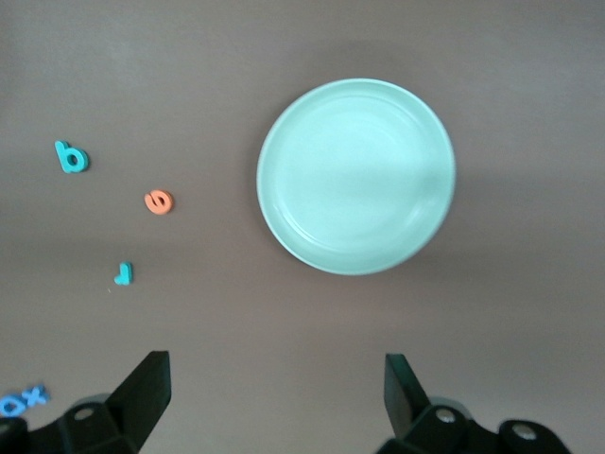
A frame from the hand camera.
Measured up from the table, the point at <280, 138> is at 0.02 m.
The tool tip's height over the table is 0.25 m.
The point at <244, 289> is 0.00 m above the table.
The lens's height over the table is 0.39 m.
